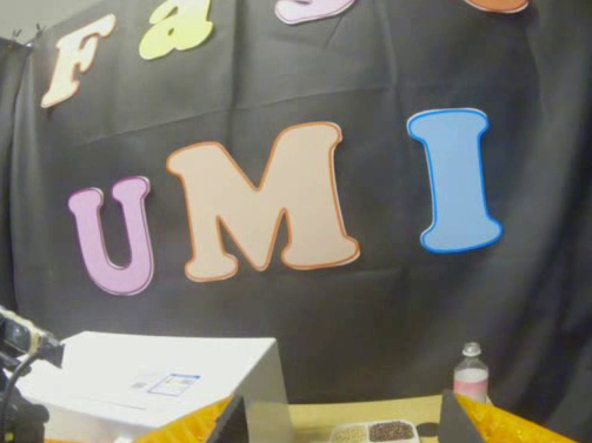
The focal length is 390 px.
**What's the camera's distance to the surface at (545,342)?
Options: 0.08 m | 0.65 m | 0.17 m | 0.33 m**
0.65 m

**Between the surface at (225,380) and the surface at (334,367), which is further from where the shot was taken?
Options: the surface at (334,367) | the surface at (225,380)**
the surface at (334,367)

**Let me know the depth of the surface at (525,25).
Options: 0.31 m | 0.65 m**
0.65 m

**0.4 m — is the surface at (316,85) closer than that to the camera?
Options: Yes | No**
No

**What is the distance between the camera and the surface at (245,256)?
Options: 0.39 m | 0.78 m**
0.78 m

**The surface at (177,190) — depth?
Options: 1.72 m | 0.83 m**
0.83 m

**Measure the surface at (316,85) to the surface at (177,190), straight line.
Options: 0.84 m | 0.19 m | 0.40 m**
0.40 m

